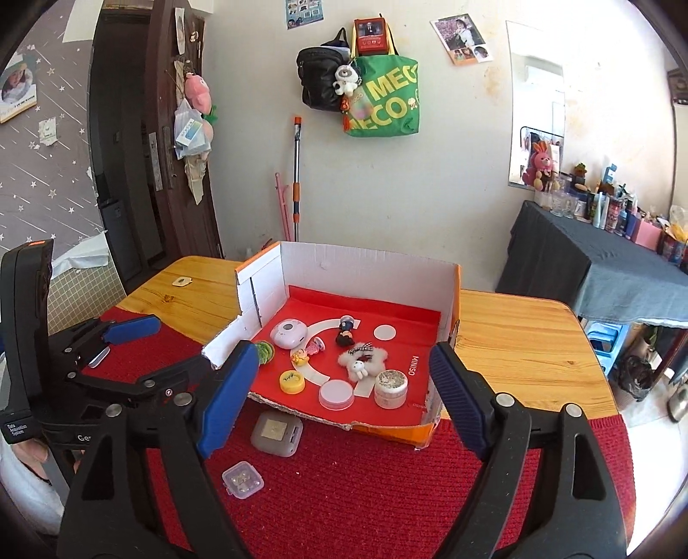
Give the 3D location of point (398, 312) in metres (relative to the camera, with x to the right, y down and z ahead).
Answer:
(0.086, 0.057, 0.393)

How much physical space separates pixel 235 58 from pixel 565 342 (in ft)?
6.154

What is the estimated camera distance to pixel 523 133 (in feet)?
2.903

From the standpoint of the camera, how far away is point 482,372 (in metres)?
0.304

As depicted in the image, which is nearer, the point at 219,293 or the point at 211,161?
the point at 219,293

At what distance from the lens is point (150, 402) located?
9.8cm

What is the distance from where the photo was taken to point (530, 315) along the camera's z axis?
0.392m

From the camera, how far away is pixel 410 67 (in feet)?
2.694

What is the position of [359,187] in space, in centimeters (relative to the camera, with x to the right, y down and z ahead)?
(9.0, -44.3, 128.9)

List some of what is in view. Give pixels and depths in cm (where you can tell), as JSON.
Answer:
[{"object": "open-fronted cardboard box", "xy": [366, 267], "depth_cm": 38.7}, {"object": "small clear box", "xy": [242, 480]}, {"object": "grey square case", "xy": [276, 432], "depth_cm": 22.6}]

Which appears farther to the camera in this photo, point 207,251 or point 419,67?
point 207,251

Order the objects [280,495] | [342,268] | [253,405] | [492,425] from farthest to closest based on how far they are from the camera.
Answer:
[342,268]
[253,405]
[280,495]
[492,425]

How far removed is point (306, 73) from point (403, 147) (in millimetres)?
563

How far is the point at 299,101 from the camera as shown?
1.140 meters

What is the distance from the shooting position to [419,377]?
0.981ft

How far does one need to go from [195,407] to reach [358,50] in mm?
1252

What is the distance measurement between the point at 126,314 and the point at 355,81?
109.9 cm

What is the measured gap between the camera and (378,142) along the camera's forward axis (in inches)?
45.14
